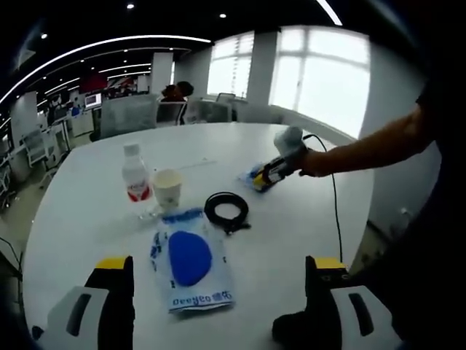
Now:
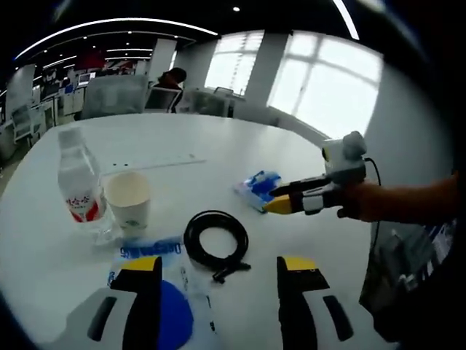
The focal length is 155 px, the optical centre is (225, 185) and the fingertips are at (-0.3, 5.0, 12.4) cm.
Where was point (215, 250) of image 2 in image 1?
[225, 215]
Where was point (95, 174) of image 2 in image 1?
[147, 170]
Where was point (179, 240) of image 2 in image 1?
[201, 209]
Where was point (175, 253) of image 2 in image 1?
[199, 217]
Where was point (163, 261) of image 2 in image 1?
[191, 222]
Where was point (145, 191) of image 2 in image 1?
[179, 177]
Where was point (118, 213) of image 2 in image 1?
[160, 195]
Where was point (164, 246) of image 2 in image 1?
[191, 213]
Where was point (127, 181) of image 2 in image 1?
[165, 174]
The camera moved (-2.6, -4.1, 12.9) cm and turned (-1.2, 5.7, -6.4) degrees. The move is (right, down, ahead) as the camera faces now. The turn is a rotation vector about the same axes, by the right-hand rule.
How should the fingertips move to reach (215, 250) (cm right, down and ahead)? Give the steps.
Same point in image 1: (225, 215)
Lens distortion: too large to triangulate
Depth by eye ≈ 23.6 cm
Right of the camera ≈ -1.7 cm
Down from the camera ≈ 10.5 cm
Offset = (right, down, depth) - fingertips = (-1.7, 10.5, 23.6) - (-0.3, 5.0, 12.4) = (-1.4, 5.5, 11.2) cm
Between the fingers? no
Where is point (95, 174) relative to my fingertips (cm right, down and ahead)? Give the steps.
Same point in image 1: (147, 170)
Lens distortion: too large to triangulate
Depth by eye ≈ 13.3 cm
Right of the camera ≈ -15.3 cm
Down from the camera ≈ -1.3 cm
Offset = (right, down, depth) - fingertips = (-15.3, -1.3, 13.3) - (-0.3, 5.0, 12.4) = (-15.0, -6.3, 0.9) cm
Between the fingers? no
